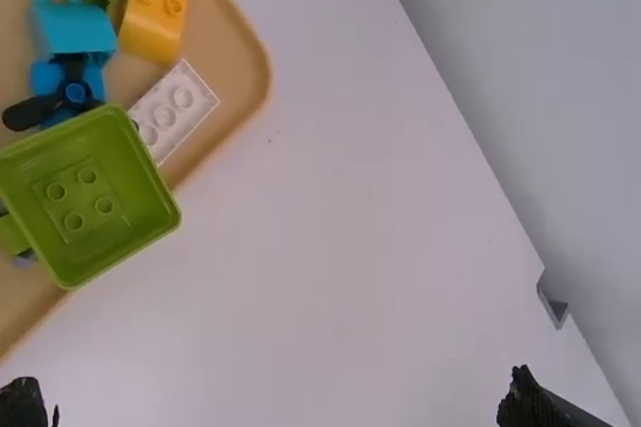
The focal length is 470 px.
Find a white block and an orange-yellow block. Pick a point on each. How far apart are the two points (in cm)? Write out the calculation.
White block: pixel (175, 111), depth: about 26.5 cm
Orange-yellow block: pixel (157, 2), depth: about 25.2 cm
Offset across the image: about 5.7 cm
Depth offset = 26.5 - 25.2 = 1.3 cm
Straight-line distance = sqrt(offset across the image^2 + depth offset^2) = sqrt(5.7^2 + 1.3^2) = 5.8 cm
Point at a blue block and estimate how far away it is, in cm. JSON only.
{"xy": [71, 30], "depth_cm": 22.0}
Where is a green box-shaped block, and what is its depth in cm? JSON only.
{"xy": [85, 195], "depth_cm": 22.5}
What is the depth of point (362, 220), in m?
0.356
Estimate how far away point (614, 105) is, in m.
0.362
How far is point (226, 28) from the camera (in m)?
0.295
